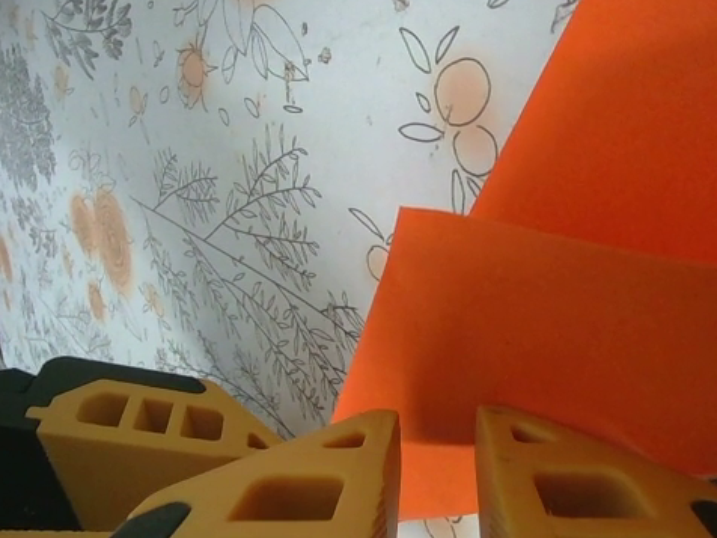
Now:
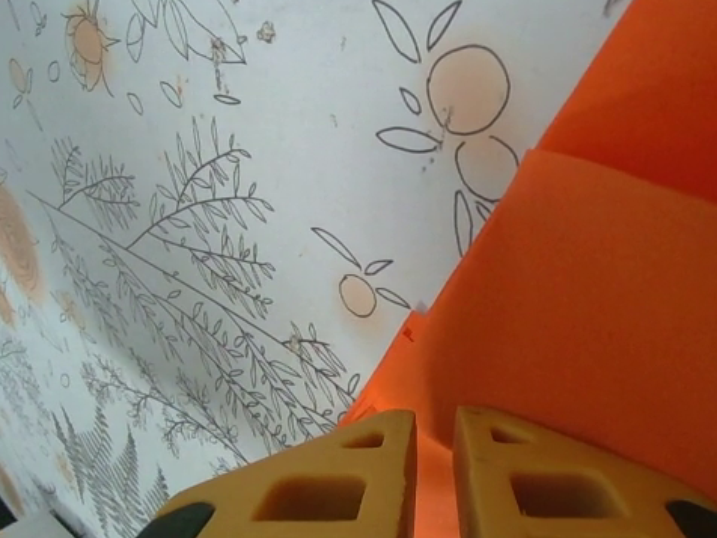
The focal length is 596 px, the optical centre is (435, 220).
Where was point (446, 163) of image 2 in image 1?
[447, 148]
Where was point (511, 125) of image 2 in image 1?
[491, 116]
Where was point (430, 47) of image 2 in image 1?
[437, 61]
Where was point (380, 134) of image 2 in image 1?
[401, 129]
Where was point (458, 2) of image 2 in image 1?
[456, 27]
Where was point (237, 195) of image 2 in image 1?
[294, 186]
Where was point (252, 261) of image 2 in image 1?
[302, 241]
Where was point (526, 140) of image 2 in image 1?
[502, 127]
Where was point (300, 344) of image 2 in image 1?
[334, 311]
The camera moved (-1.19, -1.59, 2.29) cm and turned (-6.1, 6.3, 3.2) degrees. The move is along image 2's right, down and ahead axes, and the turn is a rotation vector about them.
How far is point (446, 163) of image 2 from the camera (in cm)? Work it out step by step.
Match in image 1: (447, 148)
Lens distortion: small
With the camera's turn undone = (447, 148) rotated by (6.1, -6.3, -3.2) degrees = (375, 83)
Disparity in y = 83 - 163 = -80 px
Pixels from centre = 83 - 220 = -137 px
Depth = (focal length * move down - pixels from centre * move ahead) / disparity = (596 * (-1.59) - (-137) * 2.29) / (-80) = (-947.64 - (-313.73)) / (-80) = -633.91 / (-80) = 7.9 cm
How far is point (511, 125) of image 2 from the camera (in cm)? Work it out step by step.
Match in image 1: (491, 116)
Lens distortion: small
With the camera's turn undone = (491, 116) rotated by (6.1, -6.3, -3.2) degrees = (418, 48)
Disparity in x = 418 - 511 = -93 px
Pixels from centre = 418 - 435 = -17 px
Depth = (focal length * move right - pixels from centre * move ahead) / disparity = (596 * (-1.19) - (-17) * 2.29) / (-93) = (-709.24 - (-38.93)) / (-93) = -670.31 / (-93) = 7.2 cm
